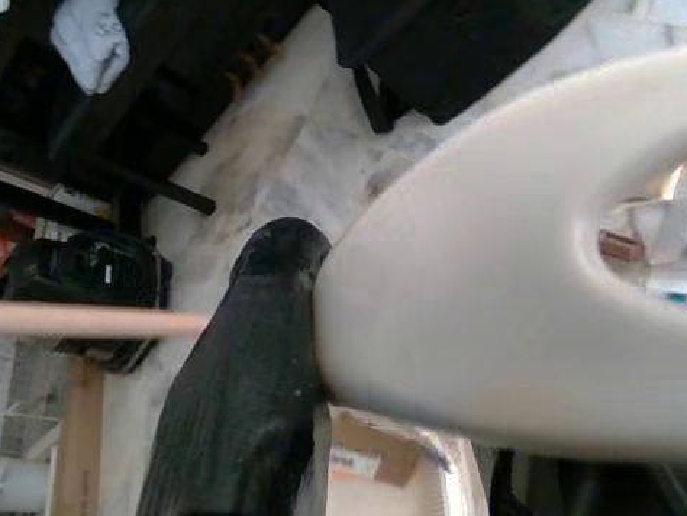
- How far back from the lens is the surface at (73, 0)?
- ~113.5 cm.
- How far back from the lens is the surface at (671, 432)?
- ~7.4 cm.
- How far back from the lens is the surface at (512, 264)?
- ~7.8 cm.
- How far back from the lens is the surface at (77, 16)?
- ~112.7 cm.
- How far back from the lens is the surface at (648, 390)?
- ~7.4 cm.
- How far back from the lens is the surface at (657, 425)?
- ~7.4 cm.
